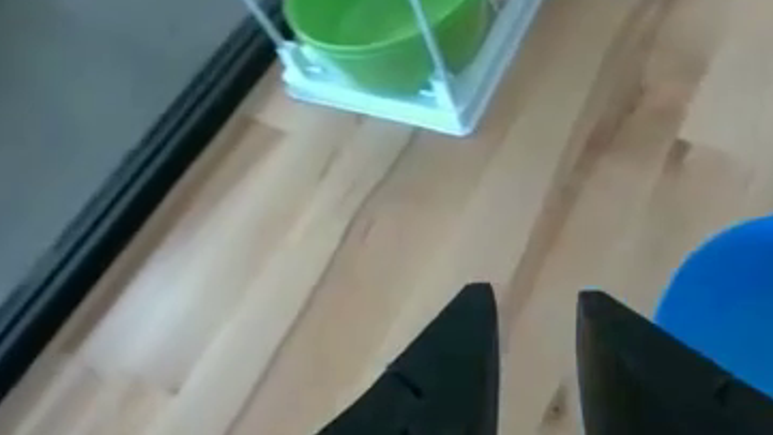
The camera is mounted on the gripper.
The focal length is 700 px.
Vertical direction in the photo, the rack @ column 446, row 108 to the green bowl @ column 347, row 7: up.
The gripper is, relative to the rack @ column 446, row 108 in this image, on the right.
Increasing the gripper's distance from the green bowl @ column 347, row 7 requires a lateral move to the right.
